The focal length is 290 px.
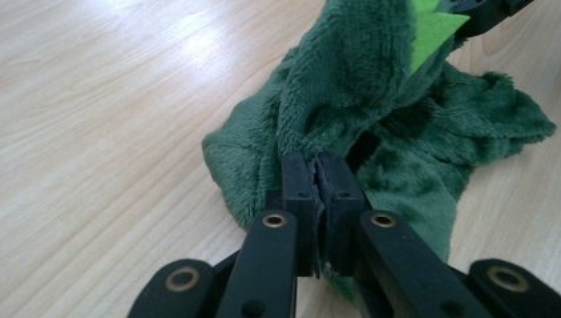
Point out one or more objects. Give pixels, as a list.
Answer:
- green fleece cloth (371,125)

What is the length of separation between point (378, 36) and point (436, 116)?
0.271 feet

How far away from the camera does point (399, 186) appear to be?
12.7 centimetres

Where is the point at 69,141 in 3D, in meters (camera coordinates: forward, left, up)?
(0.185, 0.136, 0.011)

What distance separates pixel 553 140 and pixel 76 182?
0.29 meters

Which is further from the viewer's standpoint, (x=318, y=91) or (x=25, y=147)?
(x=25, y=147)

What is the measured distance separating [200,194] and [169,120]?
0.201 ft

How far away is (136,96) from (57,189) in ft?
0.26

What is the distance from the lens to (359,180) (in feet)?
0.44

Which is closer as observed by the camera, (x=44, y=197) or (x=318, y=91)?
(x=318, y=91)

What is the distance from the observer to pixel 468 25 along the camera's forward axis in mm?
140

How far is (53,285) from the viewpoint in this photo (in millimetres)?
140

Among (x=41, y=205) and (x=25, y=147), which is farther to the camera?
(x=25, y=147)

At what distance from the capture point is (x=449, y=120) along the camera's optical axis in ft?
0.50

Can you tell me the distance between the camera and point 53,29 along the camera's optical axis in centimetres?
24.8

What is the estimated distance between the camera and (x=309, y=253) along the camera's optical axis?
80 mm

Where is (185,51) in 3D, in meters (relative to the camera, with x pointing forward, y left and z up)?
(0.230, 0.076, 0.086)

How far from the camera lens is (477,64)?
0.21 m
